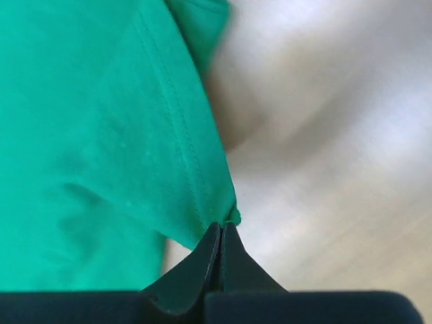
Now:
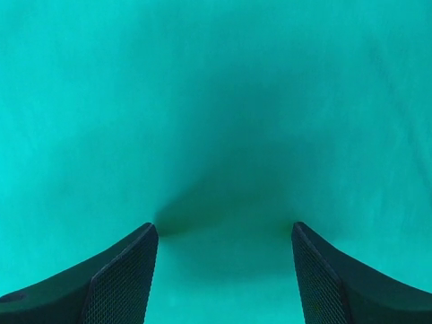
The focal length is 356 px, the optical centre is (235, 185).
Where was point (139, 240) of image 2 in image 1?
on the gripper
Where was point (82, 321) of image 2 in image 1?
on the gripper
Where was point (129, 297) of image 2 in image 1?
on the gripper
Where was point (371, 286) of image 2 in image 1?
on the gripper
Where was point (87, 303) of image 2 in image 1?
on the gripper
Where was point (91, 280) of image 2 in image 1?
on the gripper
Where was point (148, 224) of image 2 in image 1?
on the gripper
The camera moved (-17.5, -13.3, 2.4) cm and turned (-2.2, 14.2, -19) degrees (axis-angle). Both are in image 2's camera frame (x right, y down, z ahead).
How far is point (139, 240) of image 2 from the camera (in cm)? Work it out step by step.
In image 1: it moves with the camera, so can't triangulate
Estimated depth ≈ 12.5 cm
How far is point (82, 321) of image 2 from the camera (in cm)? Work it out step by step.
In image 1: it moves with the camera, so can't triangulate
Estimated depth ≈ 8.1 cm
